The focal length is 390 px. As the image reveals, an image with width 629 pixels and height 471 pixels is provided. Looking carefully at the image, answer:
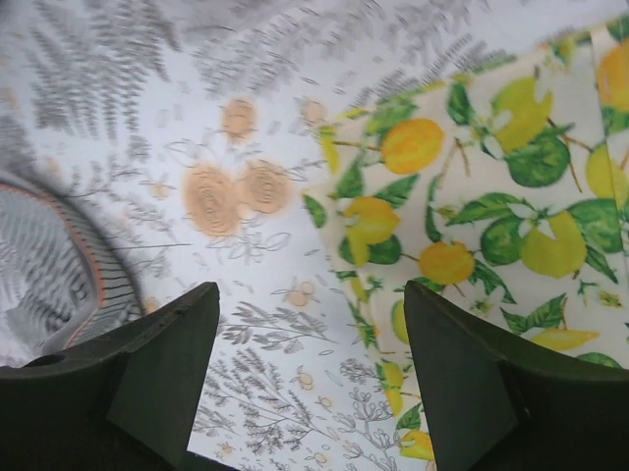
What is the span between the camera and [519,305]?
15.8cm

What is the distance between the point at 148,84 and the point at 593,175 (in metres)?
0.22

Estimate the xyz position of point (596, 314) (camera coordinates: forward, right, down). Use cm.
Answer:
(14.4, 10.6, 2.8)

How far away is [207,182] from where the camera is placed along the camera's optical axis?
22.9 centimetres

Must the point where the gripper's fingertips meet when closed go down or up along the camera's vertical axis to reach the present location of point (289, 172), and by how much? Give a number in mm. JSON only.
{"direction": "up", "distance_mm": 55}

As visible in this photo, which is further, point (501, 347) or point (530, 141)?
point (530, 141)

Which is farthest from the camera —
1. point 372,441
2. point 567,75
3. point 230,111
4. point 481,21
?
point 372,441

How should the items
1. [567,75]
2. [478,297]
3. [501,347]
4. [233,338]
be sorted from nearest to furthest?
1. [501,347]
2. [567,75]
3. [478,297]
4. [233,338]

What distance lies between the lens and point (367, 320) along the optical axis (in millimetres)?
198

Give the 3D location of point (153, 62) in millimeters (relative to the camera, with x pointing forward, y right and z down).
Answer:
(216, -91, -101)

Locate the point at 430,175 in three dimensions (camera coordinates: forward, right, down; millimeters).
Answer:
(150, 45, -25)

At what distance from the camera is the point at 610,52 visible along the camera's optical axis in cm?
11.4

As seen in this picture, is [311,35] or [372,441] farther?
[372,441]

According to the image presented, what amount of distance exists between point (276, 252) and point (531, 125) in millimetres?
142

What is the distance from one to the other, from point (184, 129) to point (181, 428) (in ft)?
0.56

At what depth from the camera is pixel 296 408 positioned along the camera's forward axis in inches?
10.47

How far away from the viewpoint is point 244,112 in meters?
0.20

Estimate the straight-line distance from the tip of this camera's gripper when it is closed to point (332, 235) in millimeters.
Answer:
45

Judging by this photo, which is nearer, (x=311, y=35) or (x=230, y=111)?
(x=311, y=35)

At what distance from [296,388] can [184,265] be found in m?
0.11

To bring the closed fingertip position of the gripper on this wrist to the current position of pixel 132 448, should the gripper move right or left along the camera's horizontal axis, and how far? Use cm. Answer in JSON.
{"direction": "left", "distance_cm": 3.7}

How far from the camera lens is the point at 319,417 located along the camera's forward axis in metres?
0.26

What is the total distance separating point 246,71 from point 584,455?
0.19 metres

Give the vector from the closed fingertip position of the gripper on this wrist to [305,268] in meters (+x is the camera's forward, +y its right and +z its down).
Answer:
(0.071, -0.004, -0.003)

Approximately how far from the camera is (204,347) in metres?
0.13

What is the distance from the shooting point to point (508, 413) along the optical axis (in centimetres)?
6.9
